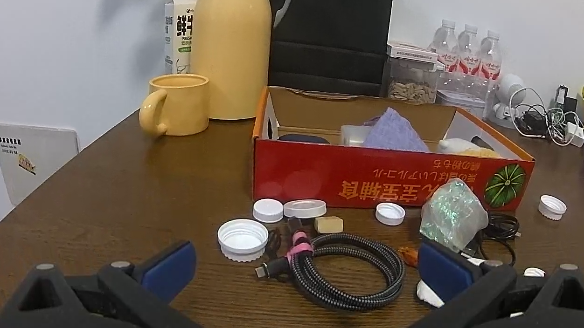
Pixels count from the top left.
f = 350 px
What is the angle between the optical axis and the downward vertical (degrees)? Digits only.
65
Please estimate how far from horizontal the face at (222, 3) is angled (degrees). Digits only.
75
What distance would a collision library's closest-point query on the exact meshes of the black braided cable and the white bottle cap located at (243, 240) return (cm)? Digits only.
3
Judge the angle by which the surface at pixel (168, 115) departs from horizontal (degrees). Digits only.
88
